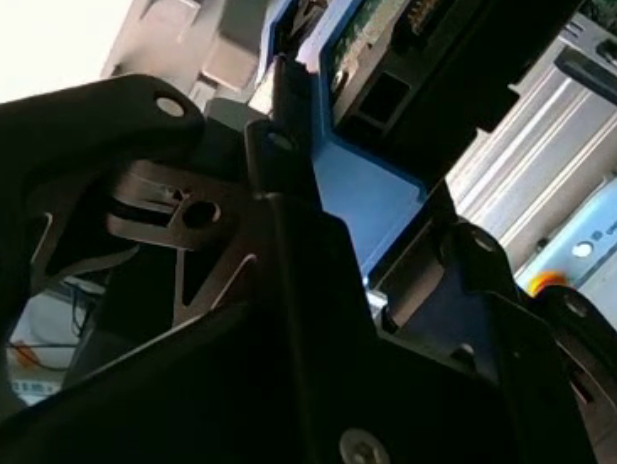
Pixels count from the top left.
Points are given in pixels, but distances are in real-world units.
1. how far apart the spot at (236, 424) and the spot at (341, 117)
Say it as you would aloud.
Eight centimetres
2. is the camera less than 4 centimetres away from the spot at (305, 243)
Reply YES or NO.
NO
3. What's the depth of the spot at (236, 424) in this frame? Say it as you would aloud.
Seven centimetres
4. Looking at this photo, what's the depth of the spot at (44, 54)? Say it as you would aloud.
Fifty-three centimetres
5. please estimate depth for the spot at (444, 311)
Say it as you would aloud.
Twelve centimetres
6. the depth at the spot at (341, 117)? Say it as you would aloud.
Thirteen centimetres
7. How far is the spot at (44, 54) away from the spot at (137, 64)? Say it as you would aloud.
Eight centimetres
